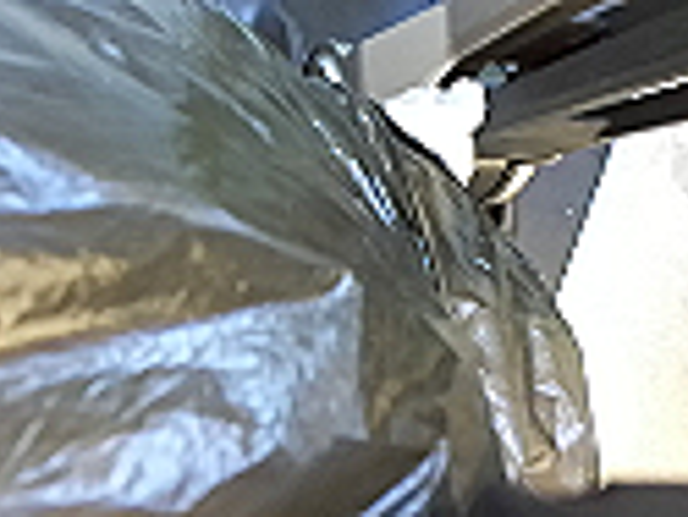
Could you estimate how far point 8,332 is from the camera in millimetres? It's 90 millimeters away.
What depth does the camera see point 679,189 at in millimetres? Approximately 1119 millimeters.
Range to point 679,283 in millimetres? Around 1148 millimeters.
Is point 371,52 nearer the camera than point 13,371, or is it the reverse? Point 13,371 is the nearer one.
